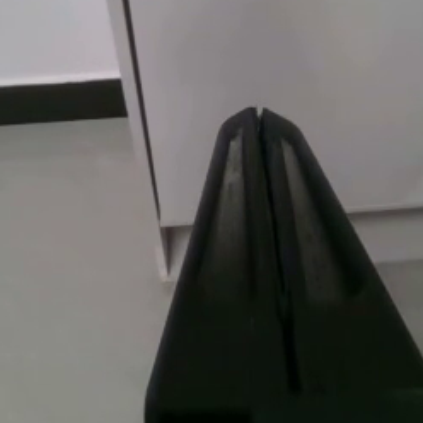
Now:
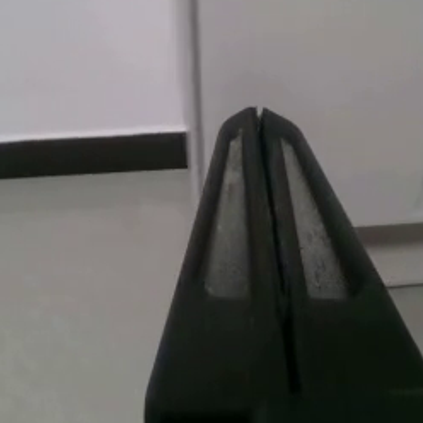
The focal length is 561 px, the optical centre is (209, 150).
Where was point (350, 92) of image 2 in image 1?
[334, 76]
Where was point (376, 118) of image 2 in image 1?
[366, 104]
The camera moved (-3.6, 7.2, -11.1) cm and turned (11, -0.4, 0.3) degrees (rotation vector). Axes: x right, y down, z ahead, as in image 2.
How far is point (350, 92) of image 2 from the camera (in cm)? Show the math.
In image 1: (334, 76)
Lens distortion: small
Without the rotation = (334, 76) rotated by (-11, 0.4, -0.3) degrees = (337, 183)
Disparity in y = 183 - 92 = 91 px
Pixels from centre = 183 - 150 = 33 px
Depth = (focal length * move down - pixels from centre * move ahead) / disparity = (561 * 7.2 - 33 * (-11.1)) / 91 = (4039.2 - (-366.3)) / 91 = 4405.5 / 91 = 48.4 cm
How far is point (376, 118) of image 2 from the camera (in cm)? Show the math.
In image 1: (366, 104)
Lens distortion: small
Without the rotation = (366, 104) rotated by (-11, 0.4, -0.3) degrees = (371, 211)
Disparity in y = 211 - 118 = 93 px
Pixels from centre = 211 - 150 = 61 px
Depth = (focal length * move down - pixels from centre * move ahead) / disparity = (561 * 7.2 - 61 * (-11.1)) / 93 = (4039.2 - (-677.1)) / 93 = 4716.3 / 93 = 50.7 cm
